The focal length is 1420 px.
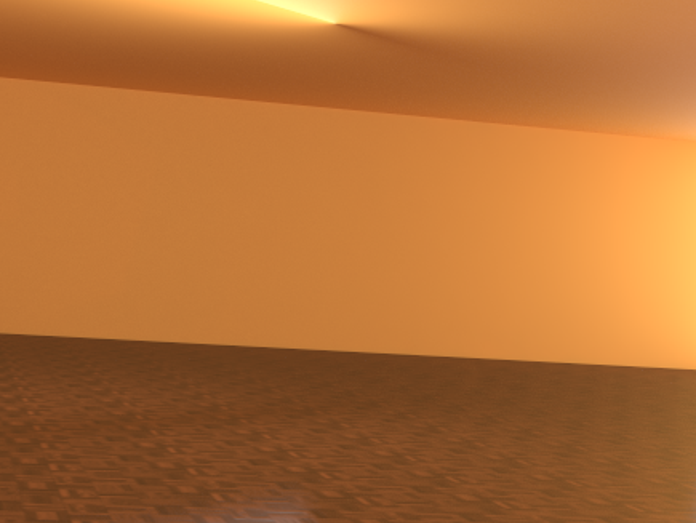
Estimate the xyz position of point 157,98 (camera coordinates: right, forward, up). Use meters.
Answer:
(-1.31, 9.71, 1.13)

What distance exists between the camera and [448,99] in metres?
9.04

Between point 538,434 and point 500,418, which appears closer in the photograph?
point 538,434

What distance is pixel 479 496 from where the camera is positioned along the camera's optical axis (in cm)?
430

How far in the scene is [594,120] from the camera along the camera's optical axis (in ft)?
32.0

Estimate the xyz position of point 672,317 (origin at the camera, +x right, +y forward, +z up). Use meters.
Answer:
(2.43, 10.80, -0.41)

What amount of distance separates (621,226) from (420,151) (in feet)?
5.47

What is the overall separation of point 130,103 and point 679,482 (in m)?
5.72

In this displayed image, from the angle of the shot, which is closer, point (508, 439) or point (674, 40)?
point (508, 439)

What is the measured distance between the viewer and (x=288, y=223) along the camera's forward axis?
32.7 ft

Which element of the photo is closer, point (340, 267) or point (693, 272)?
point (340, 267)

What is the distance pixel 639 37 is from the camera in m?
6.16

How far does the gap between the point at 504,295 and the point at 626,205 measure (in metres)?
1.17

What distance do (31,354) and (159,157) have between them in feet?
7.07

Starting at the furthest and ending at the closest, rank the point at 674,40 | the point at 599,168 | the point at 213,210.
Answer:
the point at 599,168
the point at 213,210
the point at 674,40

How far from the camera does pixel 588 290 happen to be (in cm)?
1061

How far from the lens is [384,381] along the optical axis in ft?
26.0

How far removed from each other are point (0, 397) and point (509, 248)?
5296 mm

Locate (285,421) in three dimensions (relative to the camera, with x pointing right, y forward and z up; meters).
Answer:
(-0.25, 5.78, -0.65)

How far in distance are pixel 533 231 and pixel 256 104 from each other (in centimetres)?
226

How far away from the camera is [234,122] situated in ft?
32.3

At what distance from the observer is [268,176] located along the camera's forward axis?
9.93m

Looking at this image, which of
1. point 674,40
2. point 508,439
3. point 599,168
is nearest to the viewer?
point 508,439
